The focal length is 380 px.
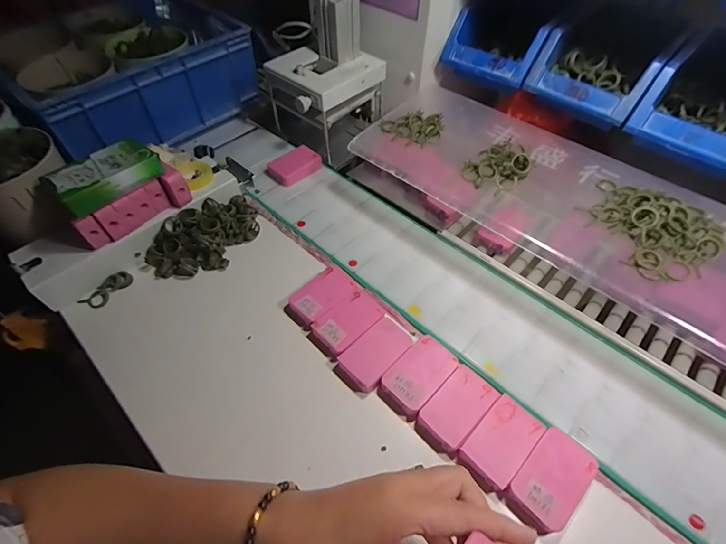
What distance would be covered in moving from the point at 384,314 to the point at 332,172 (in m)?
0.256

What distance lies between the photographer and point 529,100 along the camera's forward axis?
492 millimetres

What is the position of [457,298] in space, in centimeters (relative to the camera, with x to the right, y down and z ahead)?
(10.6, 3.0, 42.5)

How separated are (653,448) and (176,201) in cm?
54.9

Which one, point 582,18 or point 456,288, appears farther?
point 582,18

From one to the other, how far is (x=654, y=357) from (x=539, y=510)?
216 mm

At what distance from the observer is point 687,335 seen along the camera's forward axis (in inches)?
15.82

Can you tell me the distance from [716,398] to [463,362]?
0.240 m

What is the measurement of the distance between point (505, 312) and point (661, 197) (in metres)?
0.186

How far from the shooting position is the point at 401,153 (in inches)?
17.48

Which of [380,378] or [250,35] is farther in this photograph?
[250,35]

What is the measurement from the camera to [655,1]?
47.1 centimetres

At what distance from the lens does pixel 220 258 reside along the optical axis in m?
0.454

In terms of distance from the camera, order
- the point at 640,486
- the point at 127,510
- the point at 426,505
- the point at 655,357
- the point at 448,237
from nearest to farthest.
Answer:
the point at 426,505 → the point at 127,510 → the point at 640,486 → the point at 655,357 → the point at 448,237

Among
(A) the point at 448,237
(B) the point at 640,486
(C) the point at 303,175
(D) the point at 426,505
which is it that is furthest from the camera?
(C) the point at 303,175

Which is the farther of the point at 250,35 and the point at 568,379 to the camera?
the point at 250,35

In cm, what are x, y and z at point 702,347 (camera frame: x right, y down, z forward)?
(35.5, 7.9, 39.6)

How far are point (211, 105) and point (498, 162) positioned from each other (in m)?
0.474

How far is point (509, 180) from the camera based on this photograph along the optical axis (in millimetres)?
400

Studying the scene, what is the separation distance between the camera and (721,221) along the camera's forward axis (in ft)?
1.188

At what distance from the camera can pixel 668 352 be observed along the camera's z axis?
1.303ft

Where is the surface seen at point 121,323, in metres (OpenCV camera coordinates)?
(-0.285, 0.060, 0.447)

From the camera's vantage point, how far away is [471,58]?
493mm
